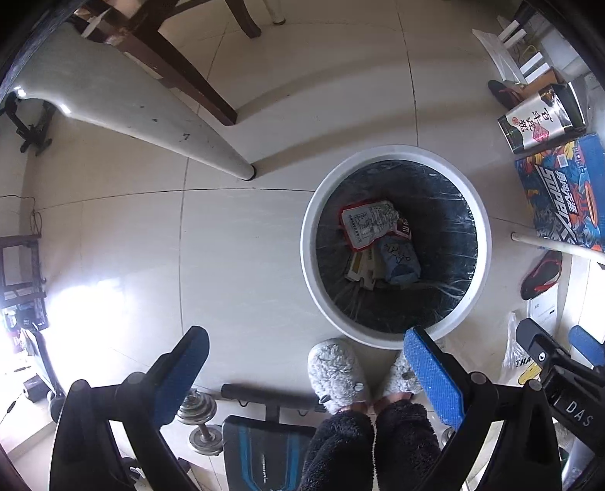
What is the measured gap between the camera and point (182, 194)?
22.90 inches

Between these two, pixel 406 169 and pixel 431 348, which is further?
pixel 406 169

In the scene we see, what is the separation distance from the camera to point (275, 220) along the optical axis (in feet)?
1.802

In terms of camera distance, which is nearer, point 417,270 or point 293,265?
point 417,270

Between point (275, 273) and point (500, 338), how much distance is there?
692 millimetres

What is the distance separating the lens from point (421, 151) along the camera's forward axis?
0.246 m

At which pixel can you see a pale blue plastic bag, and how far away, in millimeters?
(400,259), 385 millimeters

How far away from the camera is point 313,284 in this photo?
0.272m

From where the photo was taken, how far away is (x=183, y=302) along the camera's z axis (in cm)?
59.3

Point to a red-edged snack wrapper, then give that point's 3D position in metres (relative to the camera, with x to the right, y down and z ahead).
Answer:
(367, 225), at (0.115, -0.037, 0.407)

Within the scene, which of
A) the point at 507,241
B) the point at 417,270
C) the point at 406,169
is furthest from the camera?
the point at 507,241

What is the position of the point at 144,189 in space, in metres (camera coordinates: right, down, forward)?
(-0.488, -0.181, 0.600)

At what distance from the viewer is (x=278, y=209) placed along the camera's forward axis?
1.795 ft

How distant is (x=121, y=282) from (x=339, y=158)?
0.785m

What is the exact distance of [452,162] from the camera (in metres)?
0.487

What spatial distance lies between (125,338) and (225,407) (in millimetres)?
449

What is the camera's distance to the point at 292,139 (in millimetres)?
537

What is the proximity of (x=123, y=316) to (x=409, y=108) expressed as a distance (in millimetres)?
1105

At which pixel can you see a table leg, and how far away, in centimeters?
(148, 109), 17.4 centimeters

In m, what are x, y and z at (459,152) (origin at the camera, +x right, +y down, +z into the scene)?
(0.406, -0.250, 0.482)

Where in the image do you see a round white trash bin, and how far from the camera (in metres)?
(485, 244), 0.241 metres

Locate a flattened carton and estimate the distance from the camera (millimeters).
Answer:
(359,269), 414 millimeters
